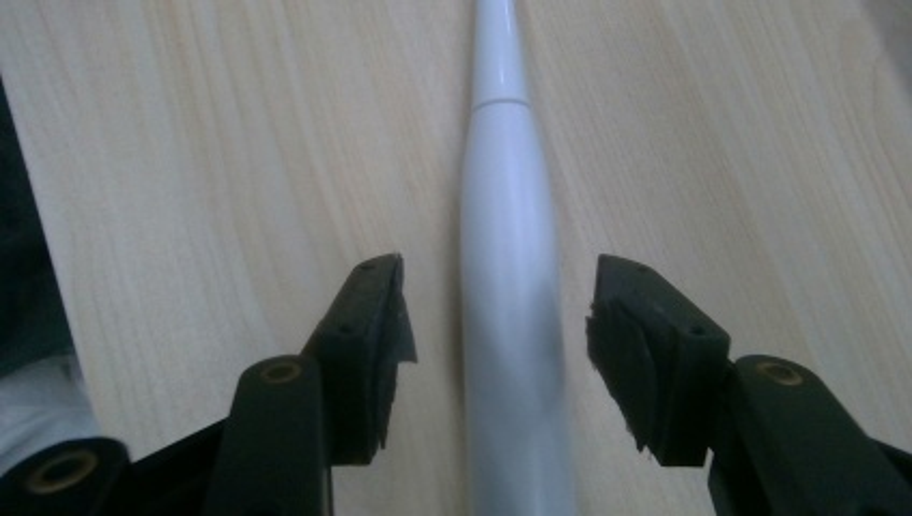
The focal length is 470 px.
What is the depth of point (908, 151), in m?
0.142
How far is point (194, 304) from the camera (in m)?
0.128
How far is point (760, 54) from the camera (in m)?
0.143
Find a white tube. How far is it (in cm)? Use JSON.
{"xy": [521, 471], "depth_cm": 10.8}
